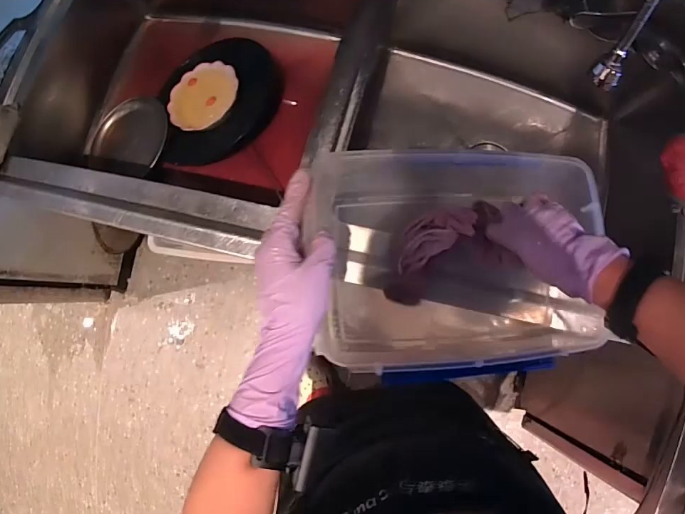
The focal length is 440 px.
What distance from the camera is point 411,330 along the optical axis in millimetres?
1071

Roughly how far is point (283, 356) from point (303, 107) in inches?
21.05

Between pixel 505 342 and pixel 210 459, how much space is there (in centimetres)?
76.1

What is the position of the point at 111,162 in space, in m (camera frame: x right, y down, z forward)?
(-0.448, -0.181, 0.748)

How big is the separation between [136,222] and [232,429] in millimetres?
304

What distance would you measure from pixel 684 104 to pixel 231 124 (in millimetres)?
795

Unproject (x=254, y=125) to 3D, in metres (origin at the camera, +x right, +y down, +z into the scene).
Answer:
(-0.157, -0.229, 0.737)

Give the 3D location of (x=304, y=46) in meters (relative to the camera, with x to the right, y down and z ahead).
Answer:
(-0.080, -0.397, 0.763)

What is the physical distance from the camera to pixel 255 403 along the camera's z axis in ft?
1.102

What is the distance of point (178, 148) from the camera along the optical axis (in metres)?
0.748

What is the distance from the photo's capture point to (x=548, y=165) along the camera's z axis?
1.429ft

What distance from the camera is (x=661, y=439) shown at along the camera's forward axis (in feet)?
1.627

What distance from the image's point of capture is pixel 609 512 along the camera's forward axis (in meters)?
1.133

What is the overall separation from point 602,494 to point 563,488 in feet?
0.587

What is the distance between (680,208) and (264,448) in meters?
0.647

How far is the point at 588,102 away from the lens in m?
0.752

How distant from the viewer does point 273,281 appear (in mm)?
370

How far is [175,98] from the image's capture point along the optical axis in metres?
0.747
